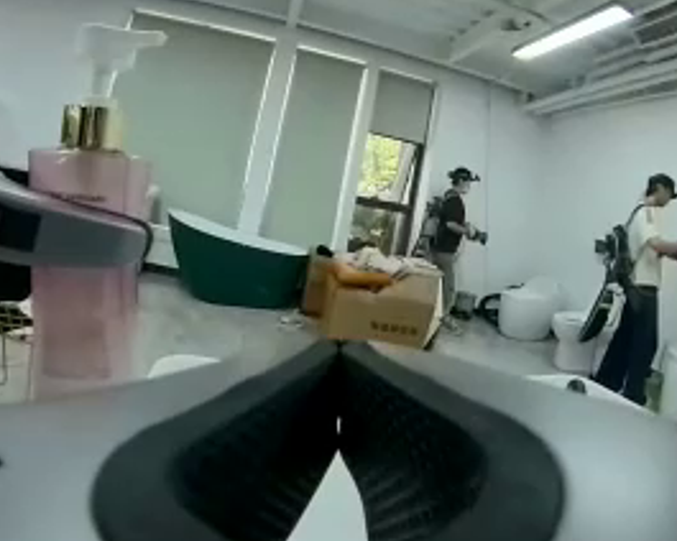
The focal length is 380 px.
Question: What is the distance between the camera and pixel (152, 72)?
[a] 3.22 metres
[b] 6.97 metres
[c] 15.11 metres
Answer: a

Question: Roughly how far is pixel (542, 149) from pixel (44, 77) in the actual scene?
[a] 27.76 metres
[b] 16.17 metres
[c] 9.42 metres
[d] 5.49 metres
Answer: d

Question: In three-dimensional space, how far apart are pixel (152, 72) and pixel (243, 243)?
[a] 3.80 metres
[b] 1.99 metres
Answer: b

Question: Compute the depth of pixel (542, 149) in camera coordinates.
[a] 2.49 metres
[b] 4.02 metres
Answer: b

